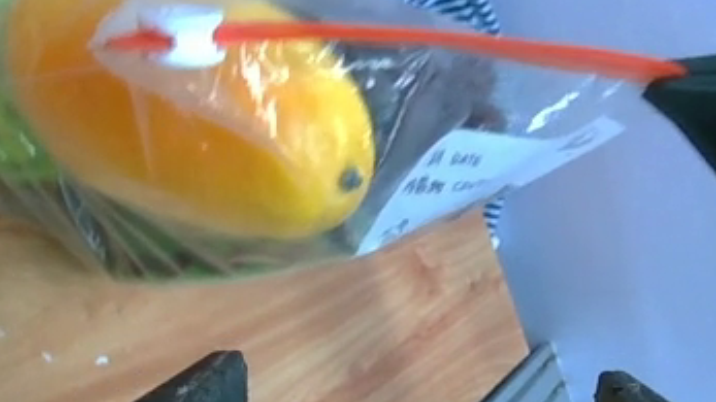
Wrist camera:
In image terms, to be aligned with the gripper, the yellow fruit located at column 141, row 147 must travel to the right.
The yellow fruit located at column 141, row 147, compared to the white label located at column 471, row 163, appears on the left side in the image.
